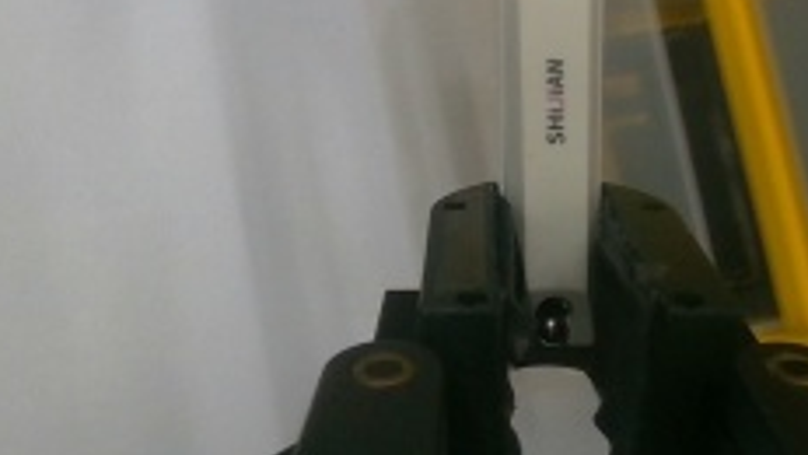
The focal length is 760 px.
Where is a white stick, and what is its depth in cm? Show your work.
Position in the image: (547, 54)
Endpoints: (501, 99), (599, 99)
Span in pixels = 599 - 501 = 98 px
Physical span ≈ 1.1 cm
Depth = focal length × physical span / span in pixels = 760 × 1.1 / 98 = 8.5 cm
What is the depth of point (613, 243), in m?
0.092
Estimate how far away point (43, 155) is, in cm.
25.7
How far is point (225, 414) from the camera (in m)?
0.262
